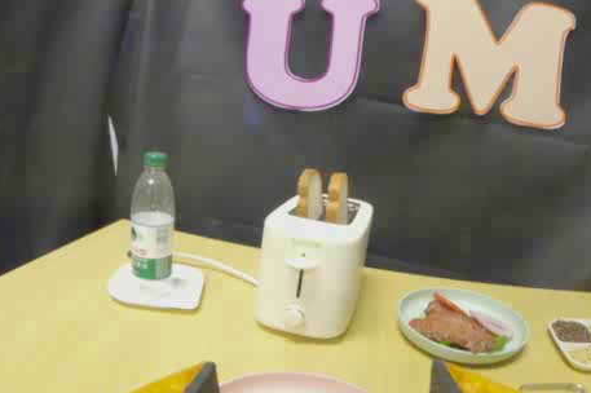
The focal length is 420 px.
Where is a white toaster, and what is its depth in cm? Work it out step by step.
Position in the image: (311, 261)
Edge pixels: (260, 256), (361, 272)
Size in pixels = √((361 − 260)² + (272 − 256)²) = 102 px
True size ≈ 12.5 cm
Depth = focal length × true size / size in pixels = 420 × 12.5 / 102 = 51.5 cm
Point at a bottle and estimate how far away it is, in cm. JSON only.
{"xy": [150, 201], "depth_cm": 52.4}
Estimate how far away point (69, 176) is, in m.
0.822
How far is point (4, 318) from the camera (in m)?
0.409
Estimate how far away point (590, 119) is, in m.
0.782
